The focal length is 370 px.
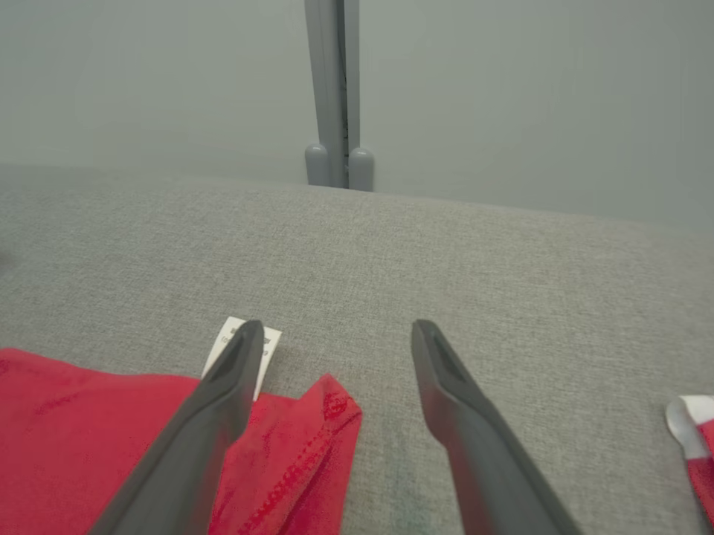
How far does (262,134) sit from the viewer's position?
1.923 feet

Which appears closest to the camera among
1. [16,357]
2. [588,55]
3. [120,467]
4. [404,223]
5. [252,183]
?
[120,467]

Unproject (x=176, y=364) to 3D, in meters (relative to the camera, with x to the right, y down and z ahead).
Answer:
(-0.084, 0.045, 0.161)

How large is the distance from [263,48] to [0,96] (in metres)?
0.564

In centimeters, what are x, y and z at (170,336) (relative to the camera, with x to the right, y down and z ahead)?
(-9.3, 3.4, 17.2)

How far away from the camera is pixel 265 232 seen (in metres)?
0.237

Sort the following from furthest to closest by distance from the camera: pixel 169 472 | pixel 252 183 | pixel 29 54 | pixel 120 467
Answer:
pixel 29 54 → pixel 252 183 → pixel 120 467 → pixel 169 472

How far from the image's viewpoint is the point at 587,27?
0.413 metres

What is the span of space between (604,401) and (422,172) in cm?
45.9

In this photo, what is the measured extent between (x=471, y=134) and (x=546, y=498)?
51.9cm

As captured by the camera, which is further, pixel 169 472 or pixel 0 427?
pixel 0 427

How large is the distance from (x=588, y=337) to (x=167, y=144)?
0.686 m

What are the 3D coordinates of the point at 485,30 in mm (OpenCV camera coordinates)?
(142, -265, 436)

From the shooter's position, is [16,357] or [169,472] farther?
[16,357]

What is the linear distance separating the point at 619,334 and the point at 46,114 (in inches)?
35.50

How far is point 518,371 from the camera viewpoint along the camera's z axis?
0.537 feet

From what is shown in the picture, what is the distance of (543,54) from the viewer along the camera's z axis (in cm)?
43.8

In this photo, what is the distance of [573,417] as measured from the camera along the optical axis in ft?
0.489

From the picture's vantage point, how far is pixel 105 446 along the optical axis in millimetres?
125

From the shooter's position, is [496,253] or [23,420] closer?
[23,420]

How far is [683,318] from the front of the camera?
0.190 meters

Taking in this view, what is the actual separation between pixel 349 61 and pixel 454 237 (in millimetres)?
357

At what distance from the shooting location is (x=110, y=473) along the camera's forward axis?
0.387 ft
